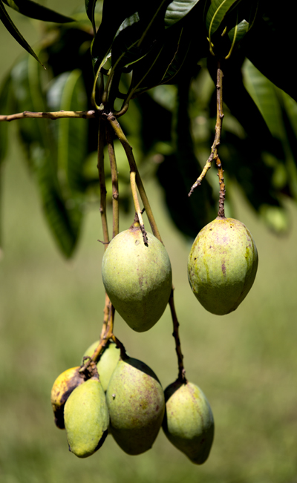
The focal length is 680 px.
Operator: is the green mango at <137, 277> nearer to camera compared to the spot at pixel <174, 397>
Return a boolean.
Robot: True
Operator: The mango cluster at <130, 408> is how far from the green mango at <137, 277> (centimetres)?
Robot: approx 13.9 cm
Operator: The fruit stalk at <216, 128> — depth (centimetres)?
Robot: 62.9 cm, roughly.
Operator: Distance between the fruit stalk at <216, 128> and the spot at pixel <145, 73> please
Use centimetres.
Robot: 9.7 cm
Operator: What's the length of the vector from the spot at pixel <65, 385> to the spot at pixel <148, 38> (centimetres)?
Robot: About 35.9 cm, straight-line.
